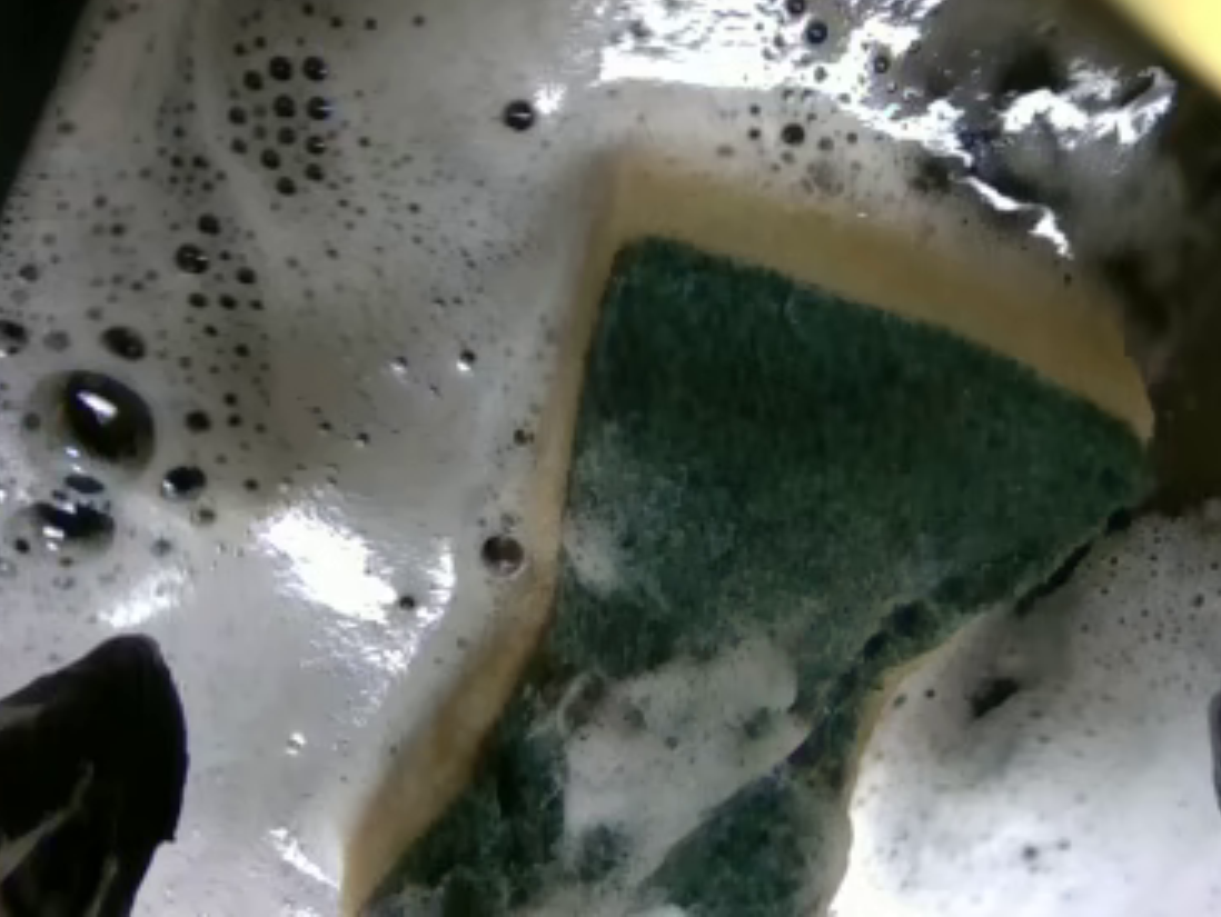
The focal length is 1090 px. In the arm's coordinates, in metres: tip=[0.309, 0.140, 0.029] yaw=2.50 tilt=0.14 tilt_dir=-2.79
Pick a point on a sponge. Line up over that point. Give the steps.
Sponge: pixel (825, 478)
Going straight down, the gripper lands at: (684, 655)
Offset right in the picture ≈ 0.012 m
Offset up in the picture ≈ 0.019 m
Picture right, in the arm's axes = (cos(yaw), sin(yaw)) = (cos(2.50), sin(2.50)) = (-0.801, 0.598)
Picture up, in the arm's axes = (-sin(yaw), cos(yaw)) = (-0.598, -0.801)
Move = offset right · picture right + offset up · picture up = 0.012 · (-0.801, 0.598) + 0.019 · (-0.598, -0.801) = (-0.021, -0.008) m
New position = tip + move = (0.309, 0.140) + (-0.021, -0.008) = (0.288, 0.132) m
Distance to move = √((-0.021)² + (-0.008)²) = 0.022 m
Lined up before the move (within 0.02 m)? 0.022 ≥ 0.02, so no
